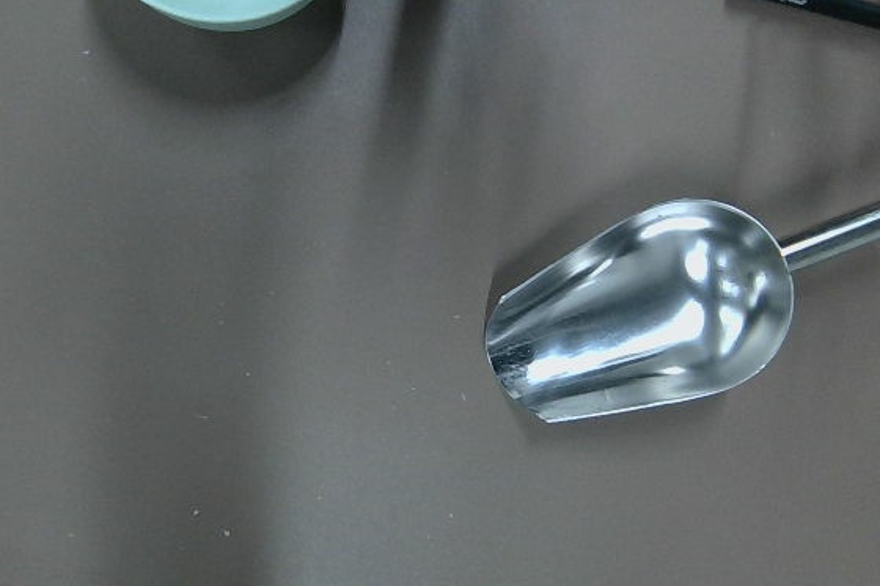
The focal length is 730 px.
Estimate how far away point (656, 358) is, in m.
0.372
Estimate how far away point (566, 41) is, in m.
0.397
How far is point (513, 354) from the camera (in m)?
0.380
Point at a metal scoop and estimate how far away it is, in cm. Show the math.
Position in the image: (668, 310)
Endpoints: (669, 204), (704, 395)
Apparent size = sqrt((704 - 669)^2 + (395 - 204)^2) = 194 px
Physical size ≈ 9.9 cm
Distance from the camera = focal length * physical size / apparent size = 730 * 9.9 / 194 = 37.3 cm
